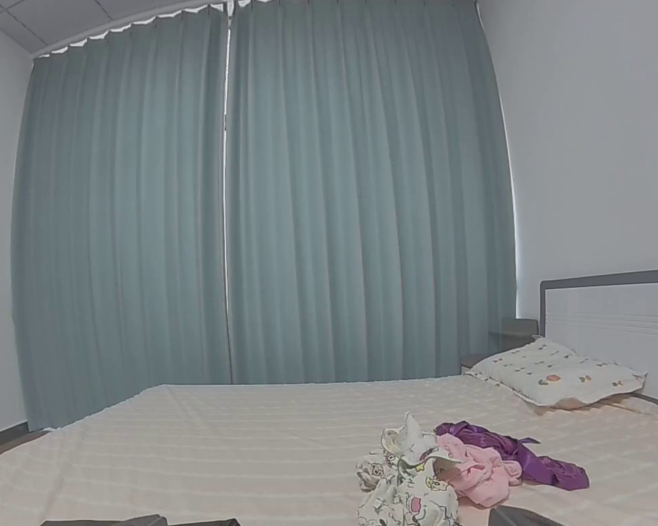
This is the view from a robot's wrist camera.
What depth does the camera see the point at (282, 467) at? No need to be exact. 0.7 m
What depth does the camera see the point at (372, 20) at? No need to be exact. 2.2 m
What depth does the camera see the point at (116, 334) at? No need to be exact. 1.9 m
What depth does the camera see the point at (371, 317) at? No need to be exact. 1.9 m
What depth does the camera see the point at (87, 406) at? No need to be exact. 1.9 m
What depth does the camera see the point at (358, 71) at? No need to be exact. 2.1 m
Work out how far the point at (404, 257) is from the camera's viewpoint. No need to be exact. 2.0 m
